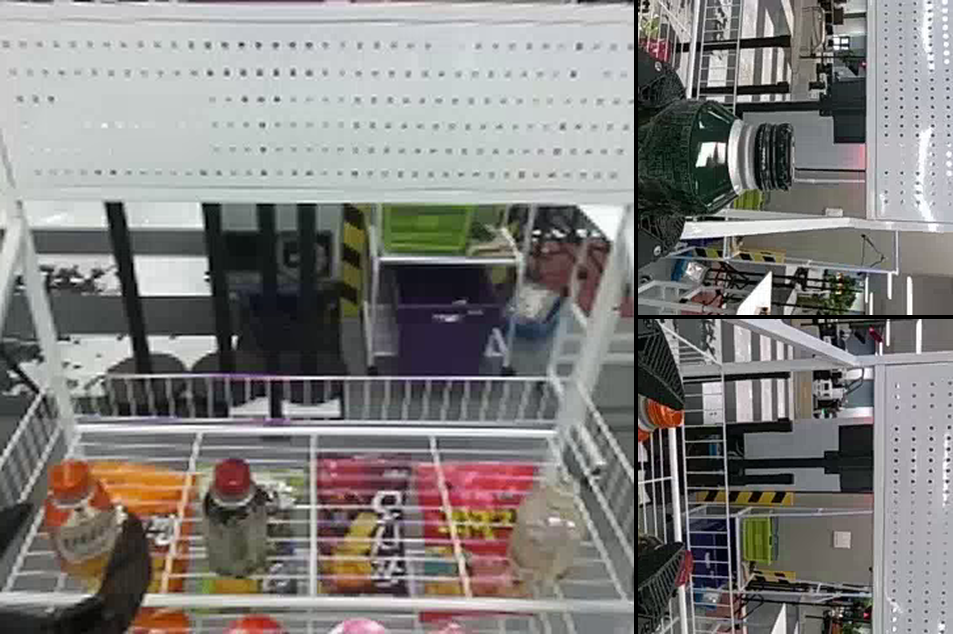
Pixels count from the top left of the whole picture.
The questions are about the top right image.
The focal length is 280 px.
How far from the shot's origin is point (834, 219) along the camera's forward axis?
0.438 m

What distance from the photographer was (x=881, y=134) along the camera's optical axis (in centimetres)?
48.6

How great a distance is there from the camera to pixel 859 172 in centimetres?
206.9

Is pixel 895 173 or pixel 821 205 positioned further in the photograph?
pixel 821 205

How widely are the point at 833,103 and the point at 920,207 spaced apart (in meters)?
1.022

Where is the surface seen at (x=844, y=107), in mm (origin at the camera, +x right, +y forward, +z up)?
(241, 1414, 250)

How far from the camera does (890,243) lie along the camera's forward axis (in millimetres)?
1808

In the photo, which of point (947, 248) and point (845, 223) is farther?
point (947, 248)

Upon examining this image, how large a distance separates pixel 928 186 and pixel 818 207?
1.535 metres

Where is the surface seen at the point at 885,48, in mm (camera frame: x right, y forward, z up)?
(159, 510, 195)

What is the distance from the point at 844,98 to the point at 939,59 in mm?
944

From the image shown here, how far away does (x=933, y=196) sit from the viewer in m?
0.465

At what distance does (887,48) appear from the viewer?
1.660 ft

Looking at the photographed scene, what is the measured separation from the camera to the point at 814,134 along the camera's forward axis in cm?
217.4

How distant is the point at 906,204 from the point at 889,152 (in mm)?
88

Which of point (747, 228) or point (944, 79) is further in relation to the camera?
point (944, 79)

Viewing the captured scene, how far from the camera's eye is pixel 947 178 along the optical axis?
0.466 meters
